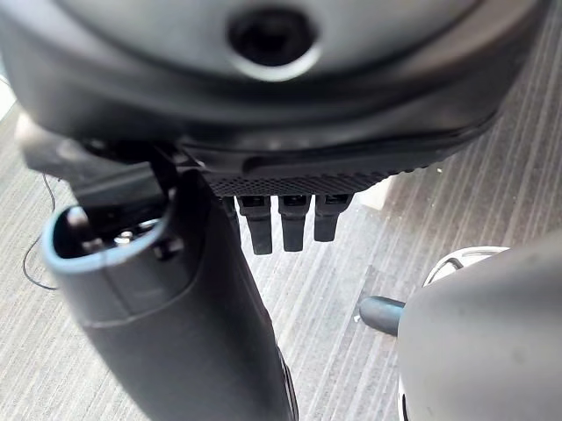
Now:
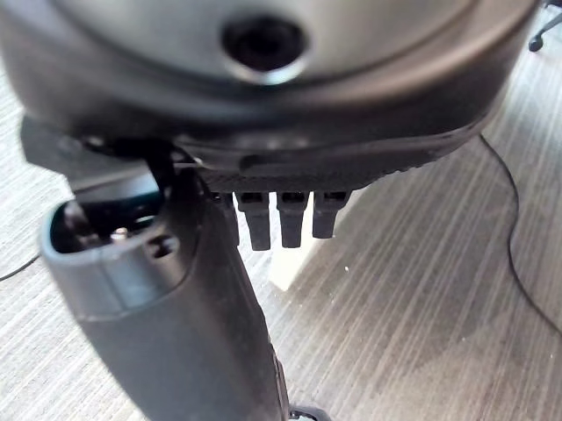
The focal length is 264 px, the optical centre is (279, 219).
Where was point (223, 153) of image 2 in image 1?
on the gripper
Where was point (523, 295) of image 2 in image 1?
out of view
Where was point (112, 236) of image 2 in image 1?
on the gripper
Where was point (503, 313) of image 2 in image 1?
out of view
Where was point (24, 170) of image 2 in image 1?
hidden
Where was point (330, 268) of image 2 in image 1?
[421, 179]
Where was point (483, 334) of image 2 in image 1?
out of view
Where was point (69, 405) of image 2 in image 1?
hidden
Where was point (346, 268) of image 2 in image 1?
[438, 174]
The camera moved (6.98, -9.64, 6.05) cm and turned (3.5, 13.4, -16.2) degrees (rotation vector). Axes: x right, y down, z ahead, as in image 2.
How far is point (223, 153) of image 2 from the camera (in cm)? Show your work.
Match in image 1: it moves with the camera, so can't triangulate
Depth ≈ 6.0 cm
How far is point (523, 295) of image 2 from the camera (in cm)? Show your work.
Match in image 1: out of view, so can't triangulate
Depth ≈ 64.1 cm
